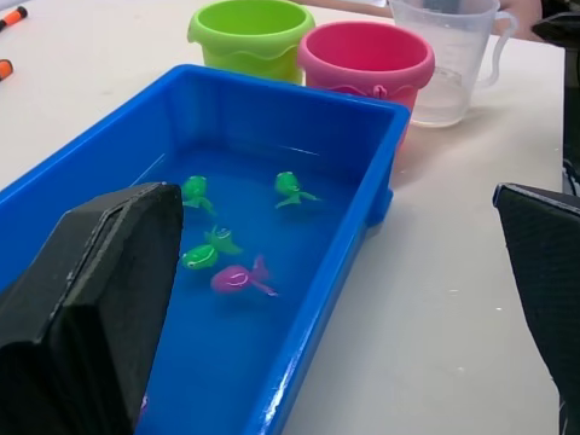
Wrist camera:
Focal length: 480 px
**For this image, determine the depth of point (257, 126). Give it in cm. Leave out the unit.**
36.7

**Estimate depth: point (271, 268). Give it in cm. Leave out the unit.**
29.5

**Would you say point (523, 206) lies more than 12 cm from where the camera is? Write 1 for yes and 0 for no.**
0

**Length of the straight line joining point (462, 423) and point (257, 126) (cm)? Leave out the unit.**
24.6

